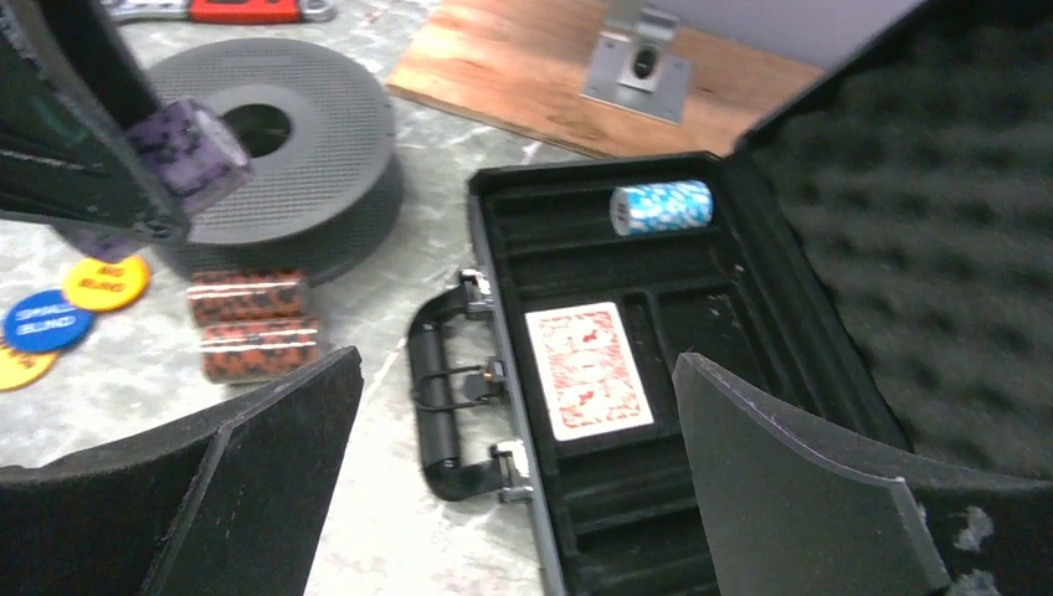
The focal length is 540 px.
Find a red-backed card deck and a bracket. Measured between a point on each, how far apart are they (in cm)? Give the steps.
Red-backed card deck: at (582, 354), depth ≈ 36.7 cm
Bracket: at (637, 80), depth ≈ 51.6 cm
Gap in the image plane ≈ 25.5 cm
Depth gap = 51.6 − 36.7 = 14.9 cm
Distance = √(gap in the image plane² + depth gap²) = √(25.5² + 14.9²) = 29.5 cm
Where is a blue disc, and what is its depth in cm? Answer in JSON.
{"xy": [45, 323], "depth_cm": 35.1}
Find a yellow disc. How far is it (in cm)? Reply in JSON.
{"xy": [103, 286], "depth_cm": 36.9}
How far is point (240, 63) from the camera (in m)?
0.407
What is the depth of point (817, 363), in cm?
35.9
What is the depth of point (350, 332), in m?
0.382
